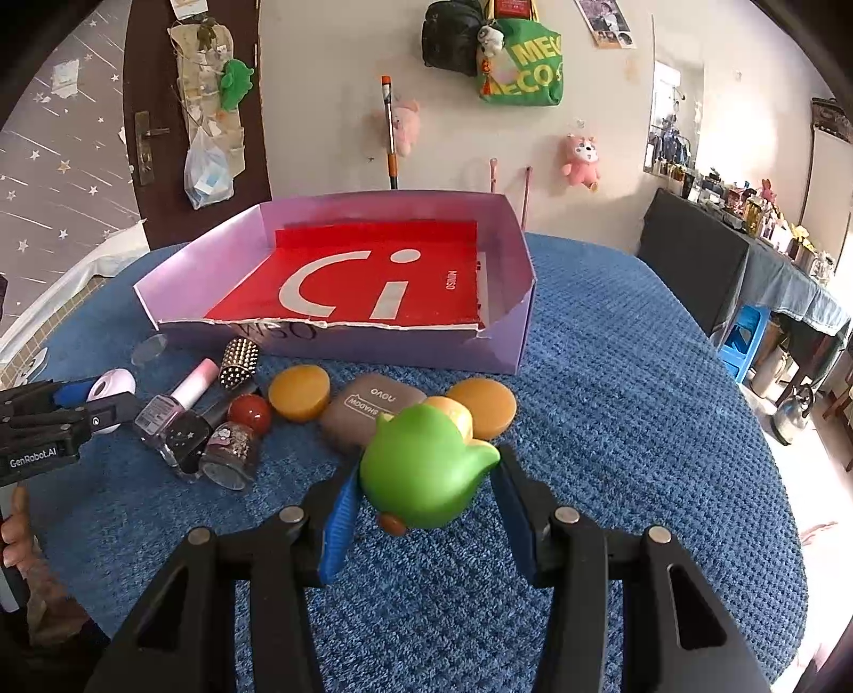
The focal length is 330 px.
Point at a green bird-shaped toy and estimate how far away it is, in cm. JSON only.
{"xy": [424, 472], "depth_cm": 9.2}
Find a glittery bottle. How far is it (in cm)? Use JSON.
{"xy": [229, 450], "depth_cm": 13.2}
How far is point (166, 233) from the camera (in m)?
0.730
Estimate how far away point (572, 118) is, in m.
0.932
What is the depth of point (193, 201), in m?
0.767
